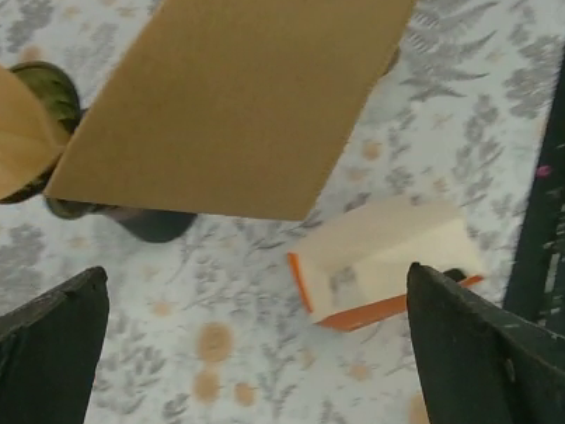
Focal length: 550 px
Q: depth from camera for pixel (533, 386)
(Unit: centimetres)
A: 8.3 centimetres.
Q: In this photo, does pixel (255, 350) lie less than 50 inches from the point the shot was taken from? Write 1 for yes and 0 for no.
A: 1
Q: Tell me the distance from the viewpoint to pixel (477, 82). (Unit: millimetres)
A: The depth is 500 millimetres.
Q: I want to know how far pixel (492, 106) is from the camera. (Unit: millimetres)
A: Around 491 millimetres.
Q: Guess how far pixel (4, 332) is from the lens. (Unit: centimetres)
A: Estimated at 9.7 centimetres.
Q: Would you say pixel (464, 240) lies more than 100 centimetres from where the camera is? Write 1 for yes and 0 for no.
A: 0
